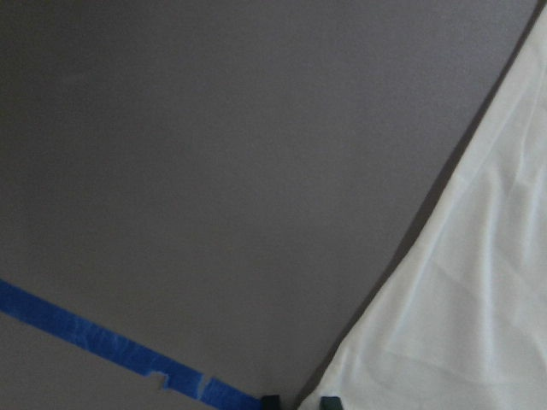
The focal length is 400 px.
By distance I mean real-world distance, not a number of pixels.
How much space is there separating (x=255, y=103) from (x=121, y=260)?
0.247 feet

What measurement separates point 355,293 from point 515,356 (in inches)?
3.21

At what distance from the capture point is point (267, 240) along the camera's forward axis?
152mm

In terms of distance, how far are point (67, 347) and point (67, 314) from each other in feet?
0.040

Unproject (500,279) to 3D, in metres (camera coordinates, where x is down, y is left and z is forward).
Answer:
(0.031, -0.097, 0.171)

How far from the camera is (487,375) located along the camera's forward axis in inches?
6.79

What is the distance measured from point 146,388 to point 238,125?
0.105 meters

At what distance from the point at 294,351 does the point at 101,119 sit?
4.45 inches

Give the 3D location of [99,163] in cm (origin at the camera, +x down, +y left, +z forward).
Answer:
(-1.5, 6.1, 14.0)

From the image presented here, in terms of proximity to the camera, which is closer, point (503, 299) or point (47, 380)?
point (47, 380)

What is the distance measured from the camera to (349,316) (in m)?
0.159

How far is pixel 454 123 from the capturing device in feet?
0.524

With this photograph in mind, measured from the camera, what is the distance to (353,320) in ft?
0.524

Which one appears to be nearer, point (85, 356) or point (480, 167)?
point (85, 356)

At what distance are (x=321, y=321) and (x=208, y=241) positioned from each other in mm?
55

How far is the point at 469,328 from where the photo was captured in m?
0.169

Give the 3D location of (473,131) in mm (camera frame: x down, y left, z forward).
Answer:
(-31, -81, 162)

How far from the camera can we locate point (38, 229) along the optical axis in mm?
139

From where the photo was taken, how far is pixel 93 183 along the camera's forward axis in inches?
5.53

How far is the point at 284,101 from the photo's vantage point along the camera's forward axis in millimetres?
149
